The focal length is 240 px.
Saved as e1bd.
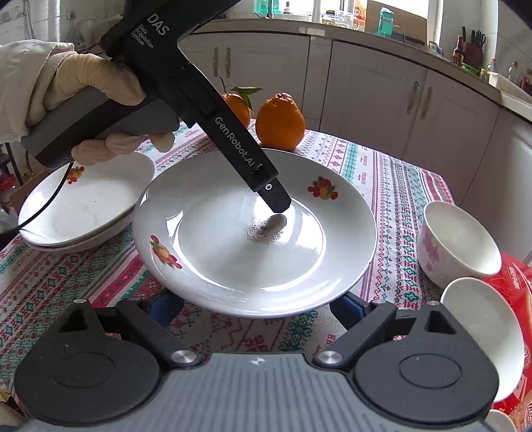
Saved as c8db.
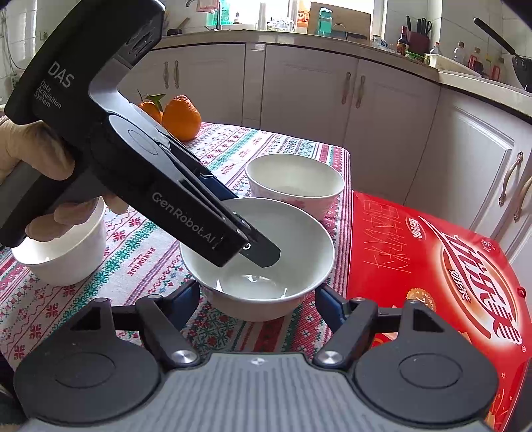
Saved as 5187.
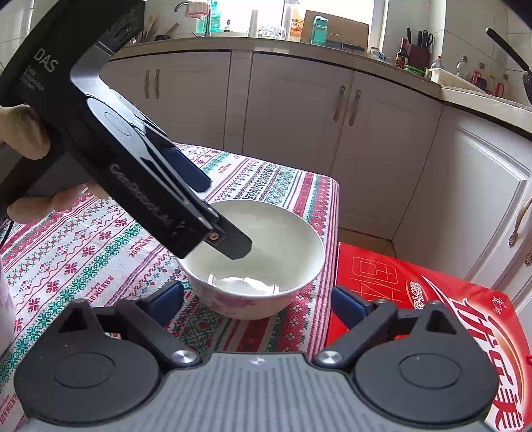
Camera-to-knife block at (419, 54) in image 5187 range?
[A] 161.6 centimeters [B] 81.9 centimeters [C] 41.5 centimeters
B

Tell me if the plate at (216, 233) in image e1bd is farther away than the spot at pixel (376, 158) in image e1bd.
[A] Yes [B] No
B

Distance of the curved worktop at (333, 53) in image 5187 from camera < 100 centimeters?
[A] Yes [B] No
A

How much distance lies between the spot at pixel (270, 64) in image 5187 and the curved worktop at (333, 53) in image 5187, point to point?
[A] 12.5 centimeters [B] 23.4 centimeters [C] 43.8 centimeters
B

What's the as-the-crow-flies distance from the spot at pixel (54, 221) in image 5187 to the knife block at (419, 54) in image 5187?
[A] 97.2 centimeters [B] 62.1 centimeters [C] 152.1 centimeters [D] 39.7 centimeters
C

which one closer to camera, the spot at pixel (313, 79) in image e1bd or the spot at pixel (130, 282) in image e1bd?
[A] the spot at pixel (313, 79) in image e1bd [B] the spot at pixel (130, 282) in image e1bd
B

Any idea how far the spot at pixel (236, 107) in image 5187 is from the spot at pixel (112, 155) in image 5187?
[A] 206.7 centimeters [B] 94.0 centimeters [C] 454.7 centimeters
B

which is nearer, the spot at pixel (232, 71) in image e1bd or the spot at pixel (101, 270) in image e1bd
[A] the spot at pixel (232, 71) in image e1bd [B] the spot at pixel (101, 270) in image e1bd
B

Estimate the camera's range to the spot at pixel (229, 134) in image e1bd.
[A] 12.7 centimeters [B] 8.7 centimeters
A

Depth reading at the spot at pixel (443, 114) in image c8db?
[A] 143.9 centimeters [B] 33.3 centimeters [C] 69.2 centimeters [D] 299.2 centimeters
C

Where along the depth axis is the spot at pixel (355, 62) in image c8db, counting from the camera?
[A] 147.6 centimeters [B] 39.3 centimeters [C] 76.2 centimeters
C

